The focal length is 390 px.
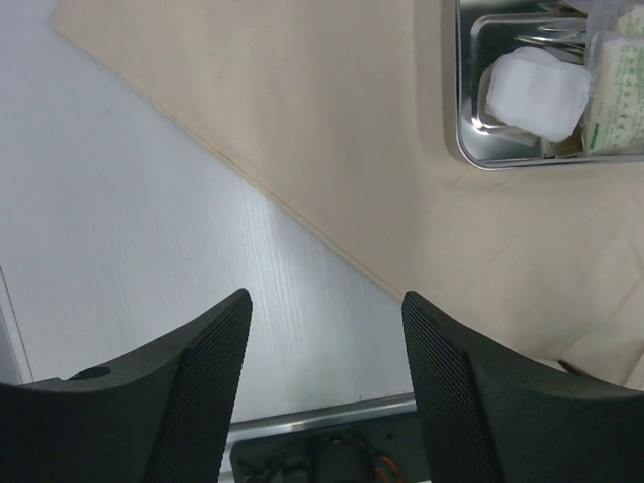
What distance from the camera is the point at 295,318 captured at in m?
0.353

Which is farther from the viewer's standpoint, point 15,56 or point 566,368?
point 566,368

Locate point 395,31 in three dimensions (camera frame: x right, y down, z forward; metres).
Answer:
(0.055, -0.175, 0.320)

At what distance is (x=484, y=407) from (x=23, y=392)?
0.068m

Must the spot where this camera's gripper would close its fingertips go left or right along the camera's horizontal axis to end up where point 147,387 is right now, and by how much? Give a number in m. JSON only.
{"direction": "left", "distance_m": 0.029}

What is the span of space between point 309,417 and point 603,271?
0.309m

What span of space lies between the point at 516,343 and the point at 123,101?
408mm

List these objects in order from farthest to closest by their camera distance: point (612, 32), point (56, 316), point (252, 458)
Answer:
point (252, 458)
point (56, 316)
point (612, 32)

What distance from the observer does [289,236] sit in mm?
341

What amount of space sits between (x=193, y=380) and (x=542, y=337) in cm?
37.4

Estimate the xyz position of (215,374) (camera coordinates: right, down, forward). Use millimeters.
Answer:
(-29, 34, 101)

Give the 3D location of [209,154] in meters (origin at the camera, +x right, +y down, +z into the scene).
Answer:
(-0.099, -0.075, 0.326)

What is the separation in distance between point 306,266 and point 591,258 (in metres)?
0.265

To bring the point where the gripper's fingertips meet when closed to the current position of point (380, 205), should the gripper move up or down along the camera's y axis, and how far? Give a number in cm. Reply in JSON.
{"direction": "up", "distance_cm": 5.4}

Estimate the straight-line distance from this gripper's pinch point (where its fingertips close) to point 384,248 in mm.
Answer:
206

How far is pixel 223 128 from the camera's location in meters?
0.323

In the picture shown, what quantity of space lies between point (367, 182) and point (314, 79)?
95 millimetres

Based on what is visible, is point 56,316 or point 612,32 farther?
point 56,316

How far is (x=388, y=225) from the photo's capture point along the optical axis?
1.132 feet

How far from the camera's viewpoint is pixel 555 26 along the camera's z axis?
32.8 centimetres

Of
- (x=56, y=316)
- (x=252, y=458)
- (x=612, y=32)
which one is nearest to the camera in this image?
(x=612, y=32)

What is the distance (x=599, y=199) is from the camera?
35.4 cm

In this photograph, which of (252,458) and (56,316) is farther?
(252,458)

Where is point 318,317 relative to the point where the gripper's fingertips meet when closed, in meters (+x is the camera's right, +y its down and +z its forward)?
(-0.008, 0.045, 0.205)

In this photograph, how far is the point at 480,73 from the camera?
33.0cm

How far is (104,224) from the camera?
0.330m

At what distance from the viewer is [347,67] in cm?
32.2
